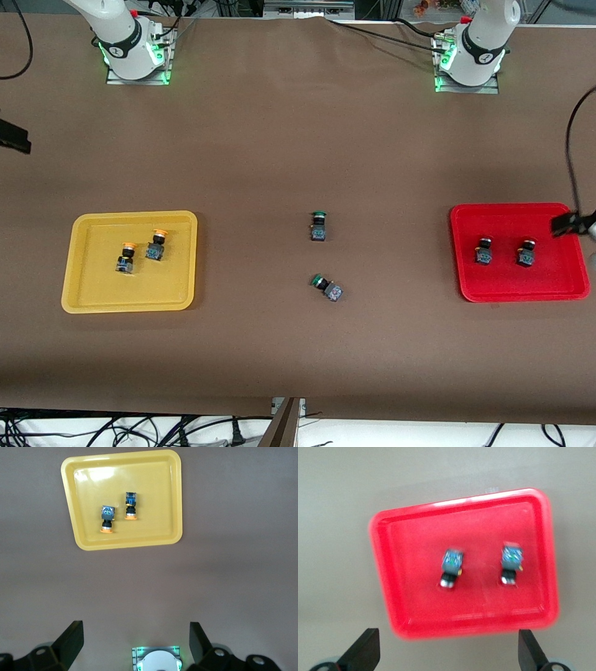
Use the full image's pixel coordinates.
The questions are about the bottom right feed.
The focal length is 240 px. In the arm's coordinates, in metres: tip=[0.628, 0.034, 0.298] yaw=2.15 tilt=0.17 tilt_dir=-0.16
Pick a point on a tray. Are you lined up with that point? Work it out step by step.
Tray: at (481, 604)
Where the gripper would land: (476, 545)
Error right in the image ≈ 0.009 m
Error up in the image ≈ -0.122 m
Image right, in the arm's axes = (cos(yaw), sin(yaw)) = (cos(2.15), sin(2.15)) = (-0.547, 0.837)
Image up, in the arm's axes = (-sin(yaw), cos(yaw)) = (-0.837, -0.547)
Move = error right · image right + error up · image up = 0.009 · (-0.547, 0.837) + (-0.122) · (-0.837, -0.547) = (0.097, 0.074) m
New position = tip + move = (0.628, 0.034) + (0.097, 0.074) = (0.725, 0.108) m
Length of the move = √(0.097² + 0.074²) = 0.122 m
Lined up (within 0.02 m)? 0.122 ≥ 0.02, so no
